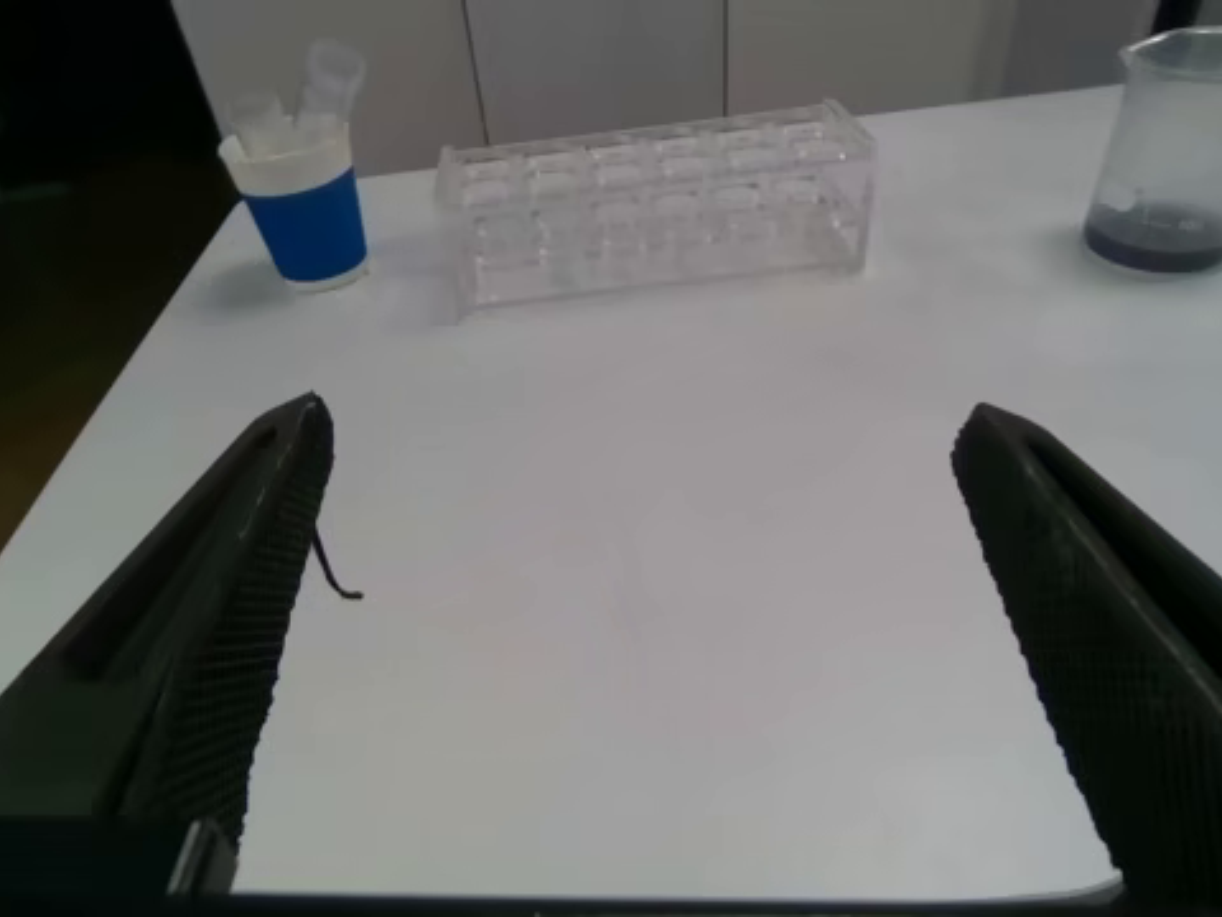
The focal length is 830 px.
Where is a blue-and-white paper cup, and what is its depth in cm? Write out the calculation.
Pixel: (294, 187)
Edges: (285, 153), (307, 288)
Size in the image = sqrt((307 - 285)**2 + (288 - 153)**2) = 137 px
Actual size ~ 8.4 cm
Depth = focal length * actual size / size in the image = 830 * 8.4 / 137 = 50.9 cm
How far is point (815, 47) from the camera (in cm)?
118.7
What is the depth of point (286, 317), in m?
0.507
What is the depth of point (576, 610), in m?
0.311
